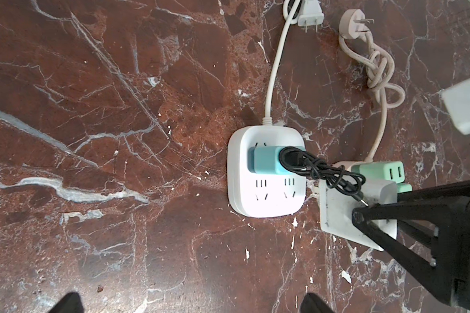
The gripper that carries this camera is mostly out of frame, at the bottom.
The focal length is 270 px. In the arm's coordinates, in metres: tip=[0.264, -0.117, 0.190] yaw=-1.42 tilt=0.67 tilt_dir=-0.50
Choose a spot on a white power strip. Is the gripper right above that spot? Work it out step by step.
White power strip: at (262, 194)
Where the gripper would land: (111, 224)
Offset right in the image ≈ 0.157 m
Offset up in the image ≈ 0.023 m
Image right, in the arm's axes = (cos(yaw), sin(yaw)) = (cos(-1.42), sin(-1.42)) = (0.150, -0.989)
Image up, in the arm's axes = (-sin(yaw), cos(yaw)) = (0.989, 0.150)
Move = offset right × image right + offset up × image up = 0.157 × (0.150, -0.989) + 0.023 × (0.989, 0.150) = (0.046, -0.152) m
Target = tip + move = (0.264, -0.117) + (0.046, -0.152) = (0.310, -0.269) m
Length of the move = √(0.046² + (-0.152)²) = 0.159 m
Lined up (within 0.02 m)? 0.159 ≥ 0.02, so no
